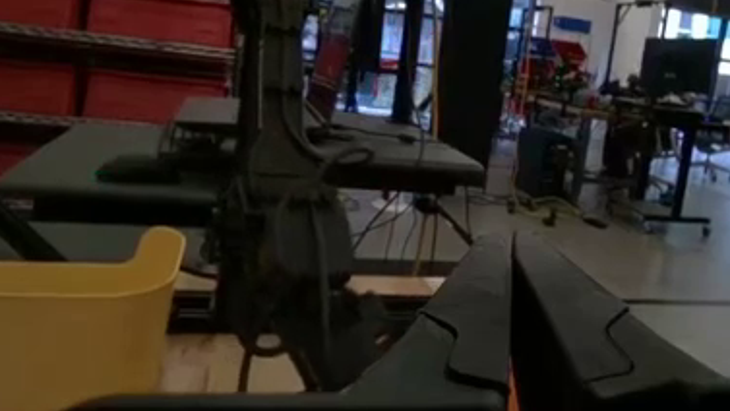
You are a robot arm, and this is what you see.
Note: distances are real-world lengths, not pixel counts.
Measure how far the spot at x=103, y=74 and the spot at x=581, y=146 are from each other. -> That's roughly 3.60 metres.
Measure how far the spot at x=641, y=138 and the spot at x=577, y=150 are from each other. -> That's roughly 0.51 metres.
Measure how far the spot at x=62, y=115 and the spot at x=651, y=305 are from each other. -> That's roughly 2.78 metres.
